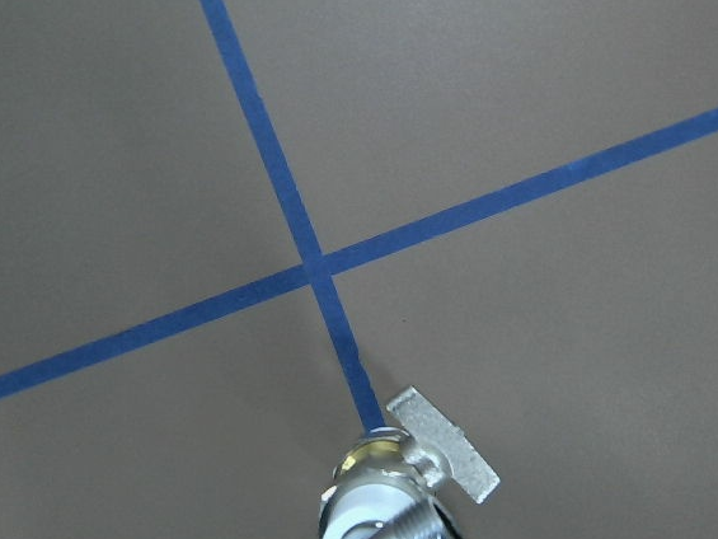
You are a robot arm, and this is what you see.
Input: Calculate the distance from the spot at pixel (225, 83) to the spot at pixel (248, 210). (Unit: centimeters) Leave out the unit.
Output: 5.9
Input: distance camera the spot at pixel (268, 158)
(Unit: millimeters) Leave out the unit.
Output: 268
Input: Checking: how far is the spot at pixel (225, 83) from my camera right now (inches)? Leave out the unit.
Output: 10.6
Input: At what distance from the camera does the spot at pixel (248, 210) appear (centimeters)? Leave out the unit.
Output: 26.7
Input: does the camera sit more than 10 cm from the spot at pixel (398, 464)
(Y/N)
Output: Y
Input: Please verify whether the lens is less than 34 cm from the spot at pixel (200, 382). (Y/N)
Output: Y
